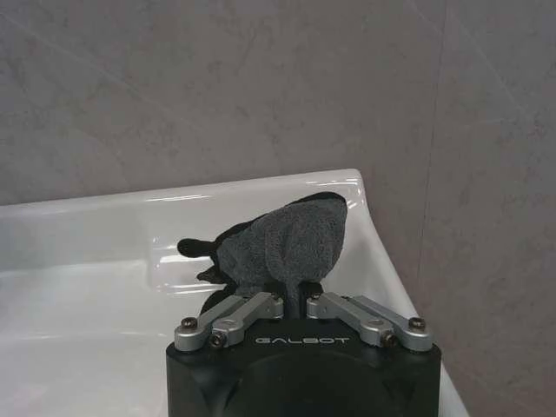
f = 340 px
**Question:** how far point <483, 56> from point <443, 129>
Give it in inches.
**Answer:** approx. 2.7 in

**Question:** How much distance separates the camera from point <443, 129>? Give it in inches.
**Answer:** approx. 12.7 in

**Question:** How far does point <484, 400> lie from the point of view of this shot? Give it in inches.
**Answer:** approx. 21.1 in

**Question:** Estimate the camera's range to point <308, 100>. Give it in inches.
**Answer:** approx. 12.1 in

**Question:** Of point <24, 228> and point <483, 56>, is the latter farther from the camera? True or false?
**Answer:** false

